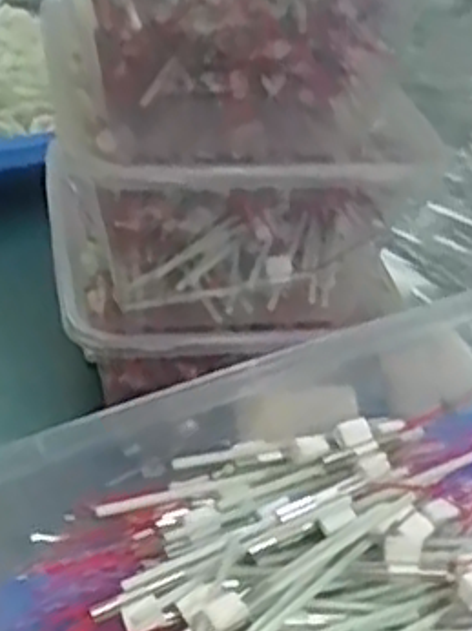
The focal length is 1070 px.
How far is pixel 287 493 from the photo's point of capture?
259 mm

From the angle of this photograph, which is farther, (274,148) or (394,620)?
(274,148)

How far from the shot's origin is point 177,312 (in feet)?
1.229

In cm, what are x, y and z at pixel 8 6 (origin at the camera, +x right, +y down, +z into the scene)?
(-14.3, -19.3, 71.7)

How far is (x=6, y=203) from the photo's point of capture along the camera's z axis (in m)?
0.566

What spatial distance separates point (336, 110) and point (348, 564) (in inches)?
7.12

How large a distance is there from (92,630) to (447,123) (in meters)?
0.426

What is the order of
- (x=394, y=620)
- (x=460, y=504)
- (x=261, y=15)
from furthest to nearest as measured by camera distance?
(x=261, y=15) → (x=460, y=504) → (x=394, y=620)

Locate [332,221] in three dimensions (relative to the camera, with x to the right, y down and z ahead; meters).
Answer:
(0.036, -0.034, 0.398)

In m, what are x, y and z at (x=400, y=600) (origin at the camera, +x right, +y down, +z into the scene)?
(0.039, 0.068, 0.247)

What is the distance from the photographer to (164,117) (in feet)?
1.204

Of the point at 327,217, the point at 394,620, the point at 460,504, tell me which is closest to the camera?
the point at 394,620

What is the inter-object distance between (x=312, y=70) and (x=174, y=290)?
8.6 cm

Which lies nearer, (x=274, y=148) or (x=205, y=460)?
(x=205, y=460)

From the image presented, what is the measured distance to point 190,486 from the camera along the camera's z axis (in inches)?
10.19

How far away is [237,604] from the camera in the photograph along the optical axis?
9.19 inches

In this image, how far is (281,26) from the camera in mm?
349

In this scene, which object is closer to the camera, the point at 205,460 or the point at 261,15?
the point at 205,460

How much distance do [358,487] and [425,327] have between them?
0.048m

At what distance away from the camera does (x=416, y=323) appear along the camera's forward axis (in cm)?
27.6

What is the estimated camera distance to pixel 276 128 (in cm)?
37.4

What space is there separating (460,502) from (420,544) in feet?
0.072

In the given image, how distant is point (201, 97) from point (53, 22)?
0.081 m
